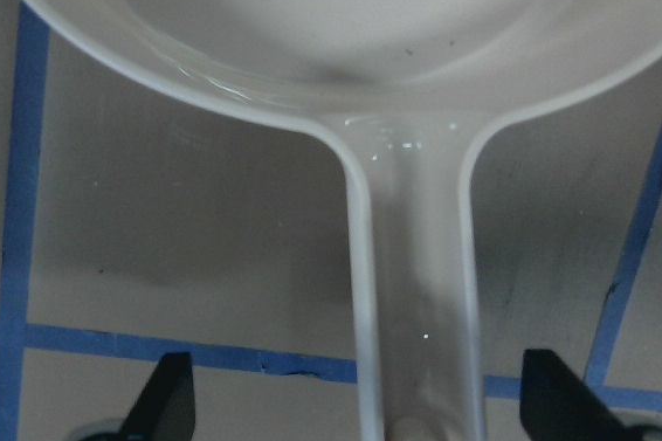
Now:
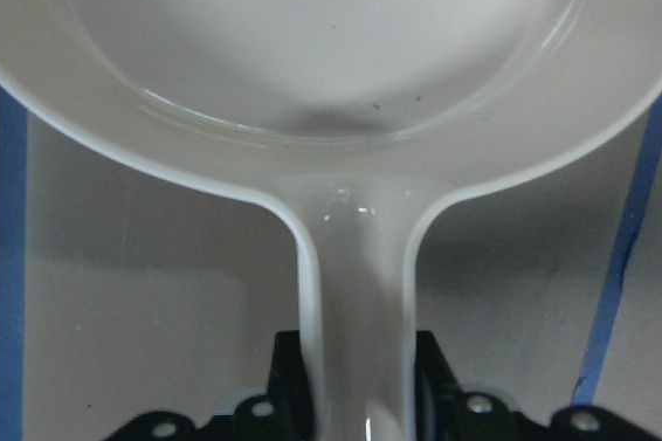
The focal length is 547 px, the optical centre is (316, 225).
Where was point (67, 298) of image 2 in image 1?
[85, 149]
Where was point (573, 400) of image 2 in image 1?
[605, 307]
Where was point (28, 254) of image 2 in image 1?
[47, 96]
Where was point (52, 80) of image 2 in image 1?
out of view
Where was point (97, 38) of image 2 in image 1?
out of view
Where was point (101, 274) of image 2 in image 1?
[122, 124]
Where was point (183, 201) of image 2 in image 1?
[213, 50]
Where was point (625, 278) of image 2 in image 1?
out of view
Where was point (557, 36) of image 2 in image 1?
out of view
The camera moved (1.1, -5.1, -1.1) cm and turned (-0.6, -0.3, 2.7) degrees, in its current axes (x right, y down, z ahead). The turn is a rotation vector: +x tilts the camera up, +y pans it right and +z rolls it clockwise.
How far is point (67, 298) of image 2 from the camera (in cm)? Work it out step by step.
Same point in image 1: (85, 149)
Lens distortion: small
Corrected for the turn = (85, 149) rotated by (0.6, 0.3, -2.7) degrees = (85, 154)
Parallax in y = 154 - 298 = -144 px
Pixels from centre = 154 - 225 = -71 px
Depth = (focal length * move down - pixels from centre * move ahead) / parallax = (547 * (-5.1) - (-71) * (-1.1)) / (-144) = (-2789.7 - 78.1) / (-144) = -2867.8 / (-144) = 19.9 cm
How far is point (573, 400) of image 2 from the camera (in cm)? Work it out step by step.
Same point in image 1: (605, 307)
Lens distortion: small
Corrected for the turn = (605, 307) rotated by (0.6, 0.3, -2.7) degrees = (612, 288)
Parallax in y = 288 - 400 = -112 px
Pixels from centre = 288 - 225 = 63 px
Depth = (focal length * move down - pixels from centre * move ahead) / parallax = (547 * (-5.1) - 63 * (-1.1)) / (-112) = (-2789.7 - (-69.3)) / (-112) = -2720.4 / (-112) = 24.3 cm
